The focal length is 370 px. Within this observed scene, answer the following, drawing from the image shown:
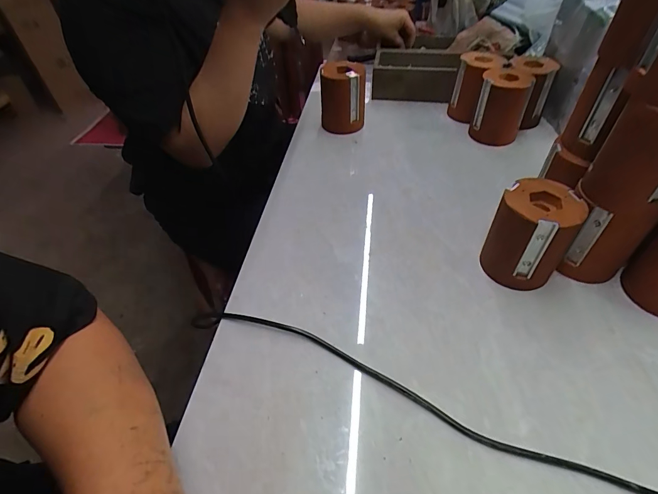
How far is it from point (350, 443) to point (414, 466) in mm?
55

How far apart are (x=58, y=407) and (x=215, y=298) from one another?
2.200 feet

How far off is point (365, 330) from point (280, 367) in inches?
3.72

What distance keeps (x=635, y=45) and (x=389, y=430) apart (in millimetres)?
421

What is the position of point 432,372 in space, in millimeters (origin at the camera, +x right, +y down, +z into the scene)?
(101, 122, 362)

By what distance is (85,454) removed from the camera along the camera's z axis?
216mm

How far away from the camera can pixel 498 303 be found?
0.415 meters

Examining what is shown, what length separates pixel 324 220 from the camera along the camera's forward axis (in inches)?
20.19

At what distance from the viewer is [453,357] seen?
1.221 ft

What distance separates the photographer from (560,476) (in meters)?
0.296

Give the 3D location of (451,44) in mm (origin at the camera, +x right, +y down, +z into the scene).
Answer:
(258, -426, 784)

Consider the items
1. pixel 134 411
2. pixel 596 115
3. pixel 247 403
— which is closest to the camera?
pixel 134 411

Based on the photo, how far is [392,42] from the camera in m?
0.774

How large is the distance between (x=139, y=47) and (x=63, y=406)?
1.454 ft

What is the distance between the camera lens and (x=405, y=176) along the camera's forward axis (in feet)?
1.861

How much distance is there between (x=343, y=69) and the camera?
600 mm

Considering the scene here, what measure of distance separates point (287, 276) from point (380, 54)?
516mm

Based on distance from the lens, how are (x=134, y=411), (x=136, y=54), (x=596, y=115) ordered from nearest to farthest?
(x=134, y=411) → (x=596, y=115) → (x=136, y=54)

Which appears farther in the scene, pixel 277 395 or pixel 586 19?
pixel 586 19

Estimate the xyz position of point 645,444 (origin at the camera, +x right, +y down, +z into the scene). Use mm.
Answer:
(263, 164, 309)

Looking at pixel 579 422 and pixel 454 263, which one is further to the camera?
pixel 454 263

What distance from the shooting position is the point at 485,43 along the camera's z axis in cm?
73.9

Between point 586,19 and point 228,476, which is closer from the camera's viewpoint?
point 228,476
